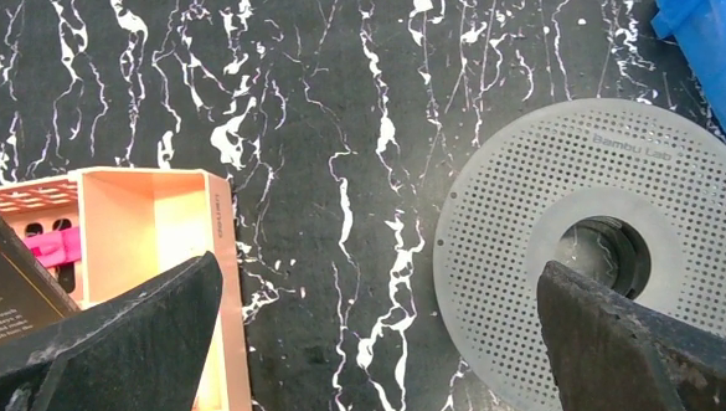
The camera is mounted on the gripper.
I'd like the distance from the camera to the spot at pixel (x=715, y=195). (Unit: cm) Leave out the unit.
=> 30.2
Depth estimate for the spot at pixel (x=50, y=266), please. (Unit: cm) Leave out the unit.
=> 40.3
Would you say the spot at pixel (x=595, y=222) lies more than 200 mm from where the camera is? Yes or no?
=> yes
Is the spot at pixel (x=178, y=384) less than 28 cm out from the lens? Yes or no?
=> yes
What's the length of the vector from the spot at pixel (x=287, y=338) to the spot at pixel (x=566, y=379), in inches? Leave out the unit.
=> 11.8
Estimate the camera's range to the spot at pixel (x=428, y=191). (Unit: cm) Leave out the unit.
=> 39.6
